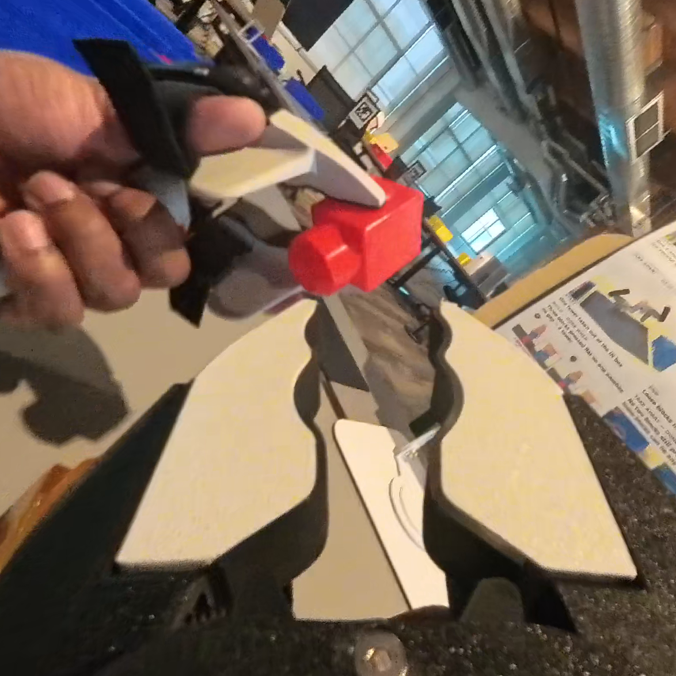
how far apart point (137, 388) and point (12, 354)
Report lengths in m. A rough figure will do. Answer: Around 0.07 m
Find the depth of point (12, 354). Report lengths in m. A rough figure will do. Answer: Around 0.28 m
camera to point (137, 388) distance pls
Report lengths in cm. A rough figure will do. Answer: Around 33 cm
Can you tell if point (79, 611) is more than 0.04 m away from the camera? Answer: Yes
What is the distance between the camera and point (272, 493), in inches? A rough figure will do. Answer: Around 3 in
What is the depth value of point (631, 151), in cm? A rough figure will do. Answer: Around 403 cm
